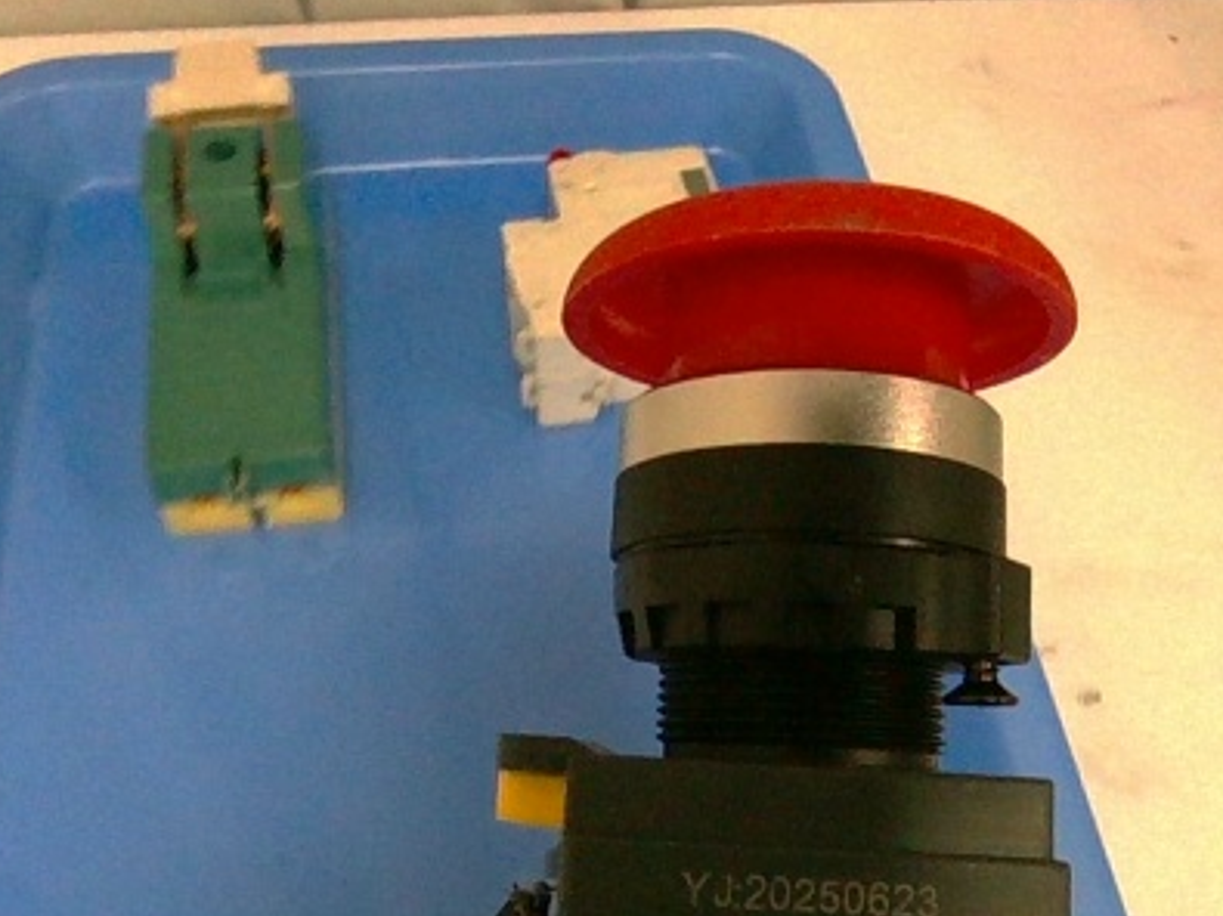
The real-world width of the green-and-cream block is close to 41 mm.
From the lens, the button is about 77 mm away.
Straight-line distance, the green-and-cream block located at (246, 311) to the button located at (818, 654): 266 mm.
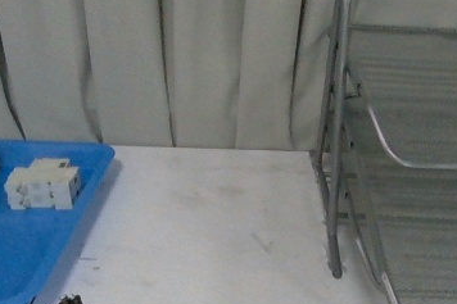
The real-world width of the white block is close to 87 mm.
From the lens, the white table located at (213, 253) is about 543 mm away.
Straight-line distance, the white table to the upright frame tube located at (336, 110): 194 mm.
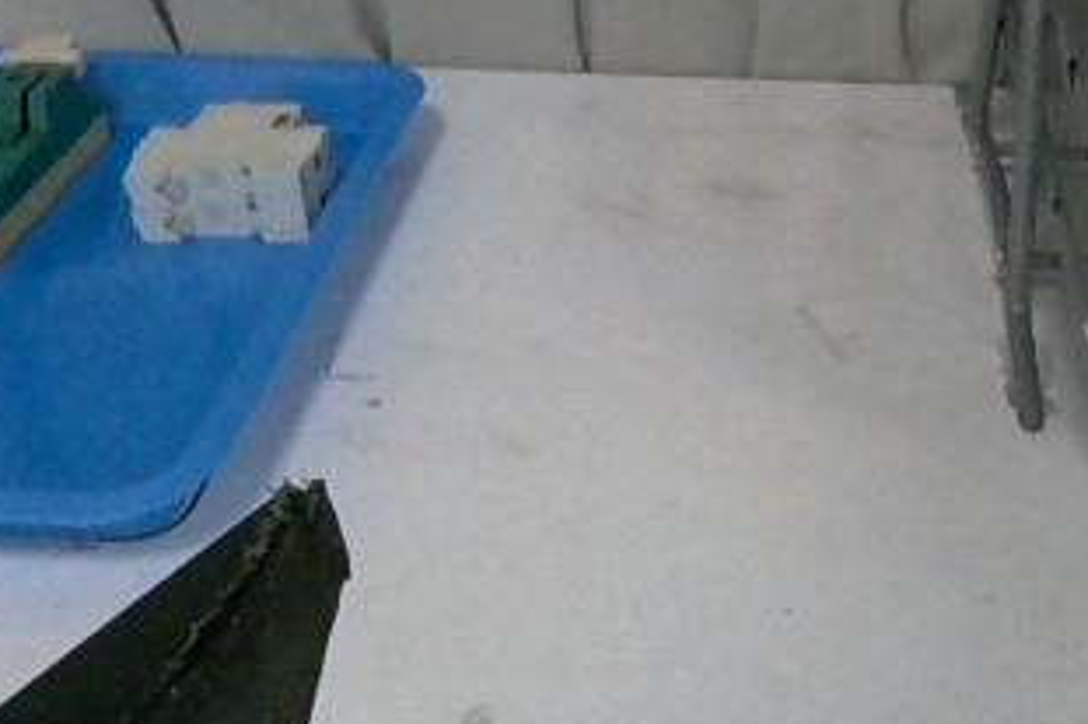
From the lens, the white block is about 605 mm away.
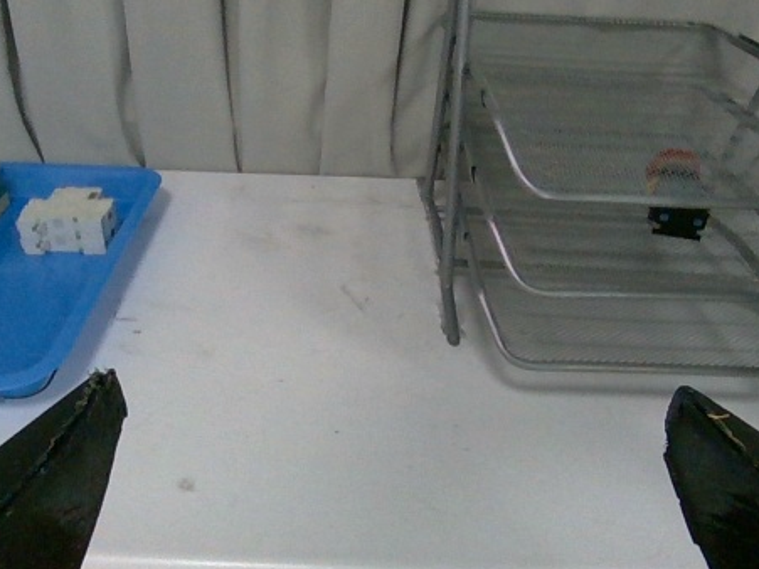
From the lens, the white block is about 605 mm away.
